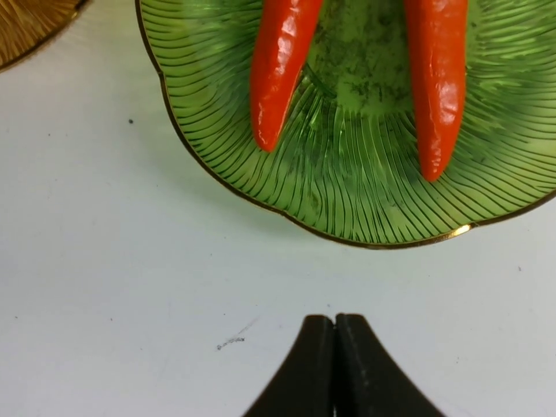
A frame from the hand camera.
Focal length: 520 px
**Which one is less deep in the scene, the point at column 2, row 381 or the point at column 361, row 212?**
the point at column 361, row 212

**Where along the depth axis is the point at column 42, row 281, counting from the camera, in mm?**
roughly 324 millimeters

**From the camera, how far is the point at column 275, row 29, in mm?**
roughly 270 millimeters

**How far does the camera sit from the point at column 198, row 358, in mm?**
roughly 309 millimeters

